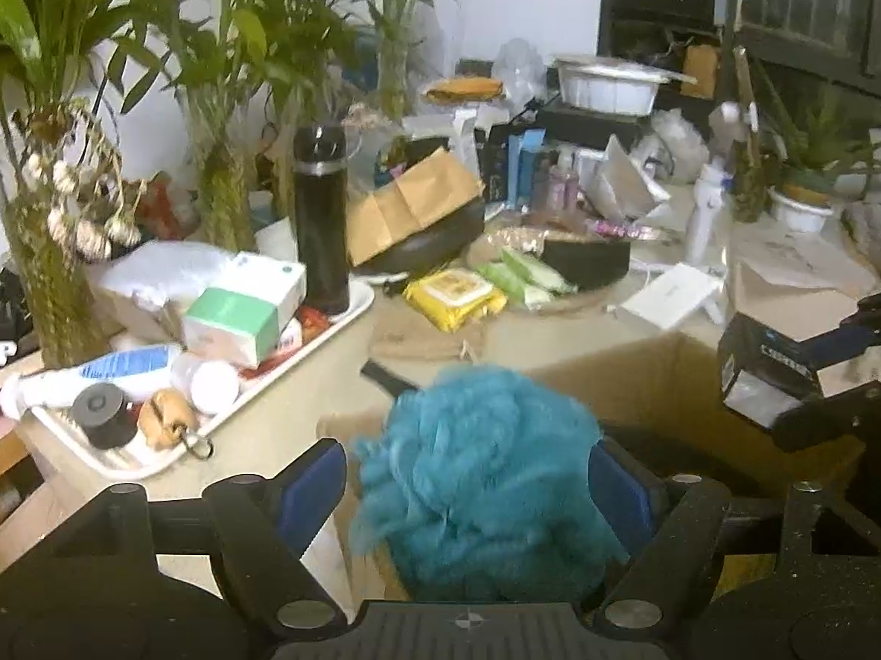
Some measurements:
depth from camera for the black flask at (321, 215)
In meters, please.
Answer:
0.626 m.
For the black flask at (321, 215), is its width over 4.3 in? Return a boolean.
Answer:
False
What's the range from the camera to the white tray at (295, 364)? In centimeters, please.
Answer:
59.4 cm.
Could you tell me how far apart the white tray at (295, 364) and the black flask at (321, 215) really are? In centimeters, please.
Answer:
17.6 cm.
